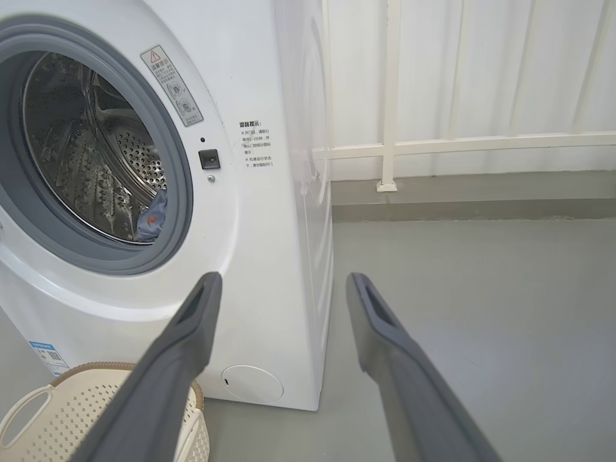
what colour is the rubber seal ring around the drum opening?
Grey
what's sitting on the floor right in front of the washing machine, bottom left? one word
Basket
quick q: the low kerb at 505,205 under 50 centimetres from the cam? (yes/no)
No.
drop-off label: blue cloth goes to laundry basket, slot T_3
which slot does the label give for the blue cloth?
The label gives slot T_3 for the blue cloth.
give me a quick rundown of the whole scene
A white front-loading washer stands on a grey floor with its drum open and a bit of blue fabric inside. A cream laundry basket is in front of it, and a white railing runs along a low ledge behind. Two grey gripper fingers reach in from the bottom of the frame.
